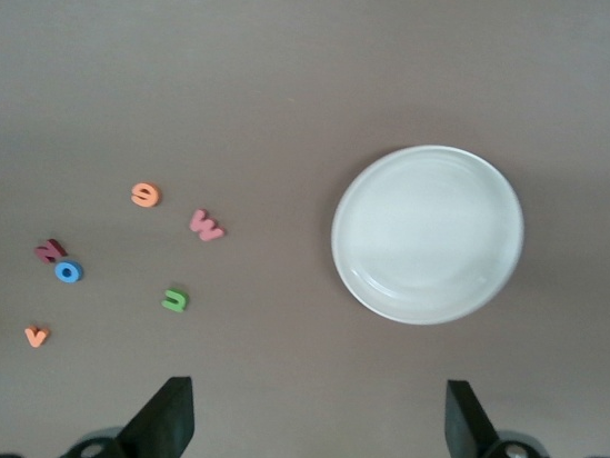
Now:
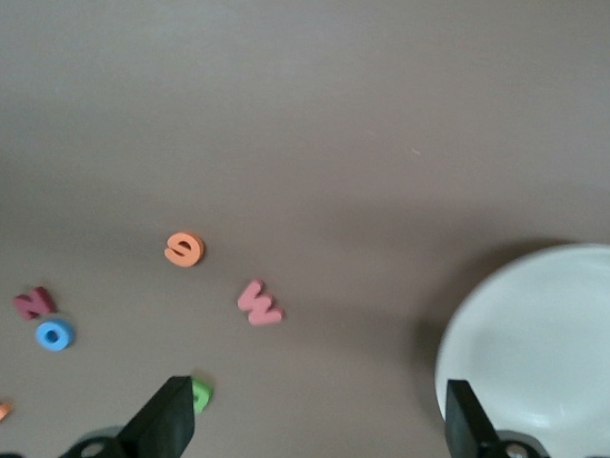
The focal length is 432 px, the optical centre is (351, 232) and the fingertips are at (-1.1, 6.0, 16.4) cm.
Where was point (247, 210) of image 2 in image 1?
[183, 160]
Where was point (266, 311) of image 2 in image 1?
[211, 229]
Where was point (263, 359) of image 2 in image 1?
[217, 265]
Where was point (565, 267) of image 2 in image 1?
[408, 165]
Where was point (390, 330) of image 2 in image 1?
[299, 231]
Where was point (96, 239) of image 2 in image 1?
[82, 198]
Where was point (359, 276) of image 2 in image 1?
[270, 194]
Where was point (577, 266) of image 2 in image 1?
[415, 163]
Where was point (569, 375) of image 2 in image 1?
[427, 246]
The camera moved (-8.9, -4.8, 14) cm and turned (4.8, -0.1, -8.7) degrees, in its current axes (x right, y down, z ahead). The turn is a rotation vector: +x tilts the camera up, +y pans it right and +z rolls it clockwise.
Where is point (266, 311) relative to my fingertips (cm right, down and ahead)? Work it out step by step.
Match in image 1: (211, 229)
Lens distortion: small
With the camera's turn undone = (211, 229) rotated by (-4.8, 0.1, 8.7) degrees = (211, 244)
Disparity in y = 244 - 311 = -67 px
Pixels from centre = 244 - 232 = 12 px
Depth = (focal length * move down - pixels from centre * move ahead) / disparity = (432 * (-4.8) - 12 * 14) / (-67) = (-2073.6 - 168) / (-67) = -2241.6 / (-67) = 33.5 cm
Right of the camera = (x - centre x) * depth / focal length = (266 - 351) * 33.5 / 432 = -6.6 cm
Down from the camera = (y - centre y) * depth / focal length = (311 - 232) * 33.5 / 432 = 6.1 cm
From the fingertips = (right, down, depth) - fingertips = (-6.6, 6.1, 33.5) - (-1.1, 6.0, 16.4) = (-5.5, 0.1, 17.1) cm
If I closed now, would that point be between the fingertips? no
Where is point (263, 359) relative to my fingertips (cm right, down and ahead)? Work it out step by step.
Match in image 1: (217, 265)
Lens distortion: small
With the camera's turn undone = (217, 265) rotated by (-4.8, 0.1, 8.7) degrees = (211, 281)
Disparity in y = 281 - 359 = -78 px
Pixels from centre = 281 - 232 = 49 px
Depth = (focal length * move down - pixels from centre * move ahead) / disparity = (432 * (-4.8) - 49 * 14) / (-78) = (-2073.6 - 686) / (-78) = -2759.6 / (-78) = 35.4 cm
Right of the camera = (x - centre x) * depth / focal length = (263 - 351) * 35.4 / 432 = -7.2 cm
Down from the camera = (y - centre y) * depth / focal length = (359 - 232) * 35.4 / 432 = 10.4 cm
From the fingertips = (right, down, depth) - fingertips = (-7.2, 10.4, 35.4) - (-1.1, 6.0, 16.4) = (-6.1, 4.4, 19.0) cm
If I closed now, would that point be between the fingertips? no
